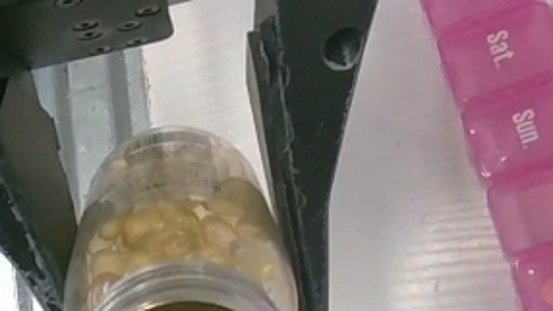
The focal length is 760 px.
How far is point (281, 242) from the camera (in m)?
0.167
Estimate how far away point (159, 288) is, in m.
0.135
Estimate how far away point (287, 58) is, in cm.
13.3
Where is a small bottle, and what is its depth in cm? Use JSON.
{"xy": [182, 288], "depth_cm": 13.3}
